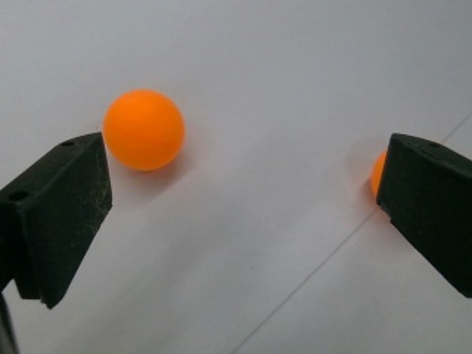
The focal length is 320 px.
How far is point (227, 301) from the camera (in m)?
0.145
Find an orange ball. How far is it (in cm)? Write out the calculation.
Location: (142, 124)
Opposite edges: (115, 101), (173, 158)
Apparent size = sqrt((173 - 115)^2 + (158 - 101)^2) = 81 px
Actual size ≈ 3.8 cm
Distance = focal length * actual size / apparent size = 320 * 3.8 / 81 = 15.0 cm
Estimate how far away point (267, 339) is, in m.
0.139
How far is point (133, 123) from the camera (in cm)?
14.5
